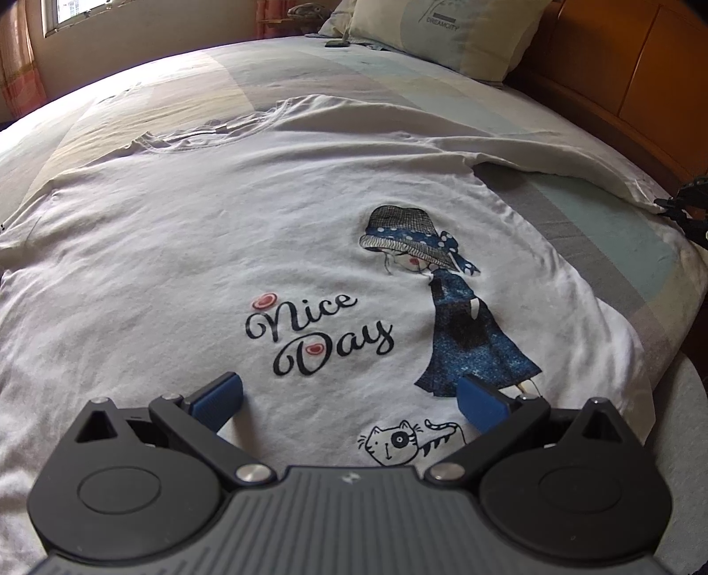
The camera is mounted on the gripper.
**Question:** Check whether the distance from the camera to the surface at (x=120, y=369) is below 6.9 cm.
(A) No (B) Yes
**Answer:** (A)

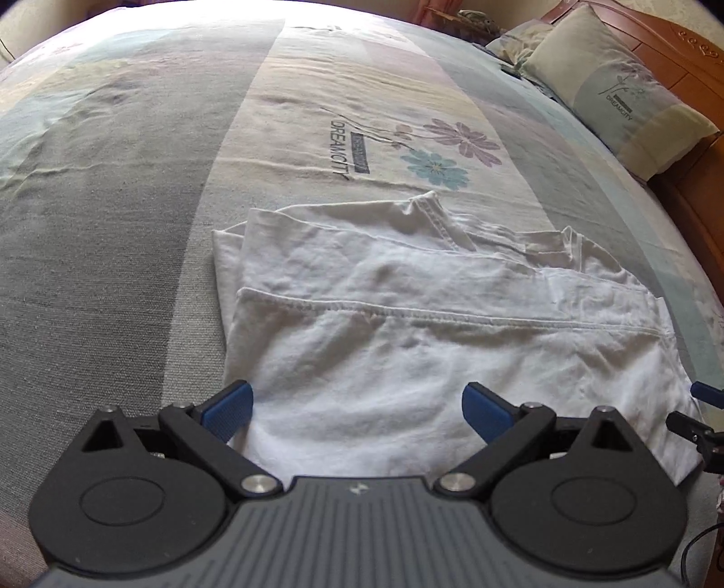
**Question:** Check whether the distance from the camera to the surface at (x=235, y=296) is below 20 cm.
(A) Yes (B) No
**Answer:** (A)

